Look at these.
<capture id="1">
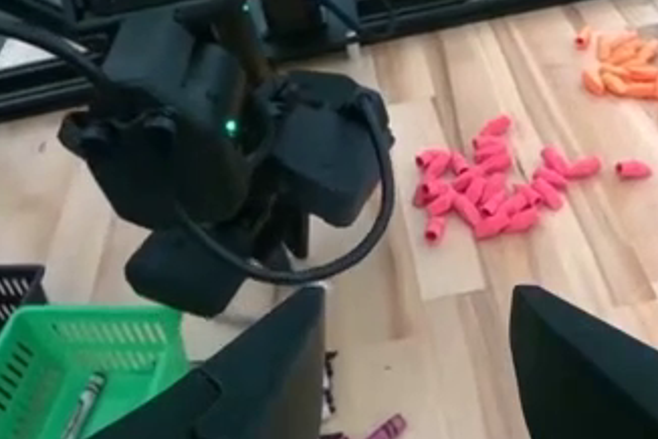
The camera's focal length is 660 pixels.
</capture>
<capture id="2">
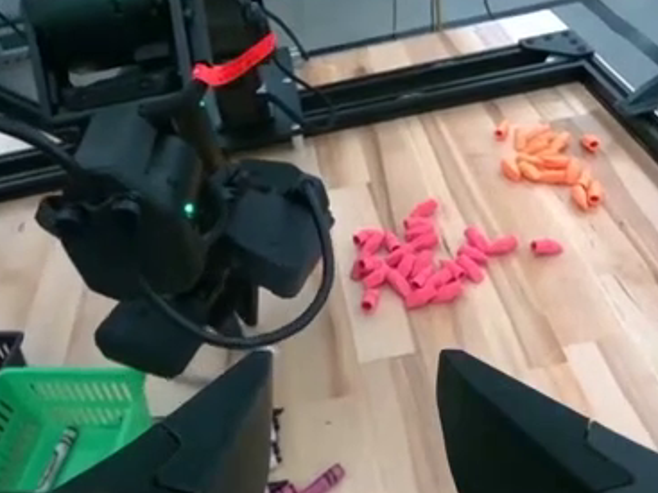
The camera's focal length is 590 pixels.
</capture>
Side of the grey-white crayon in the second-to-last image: left.
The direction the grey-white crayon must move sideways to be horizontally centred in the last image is right.
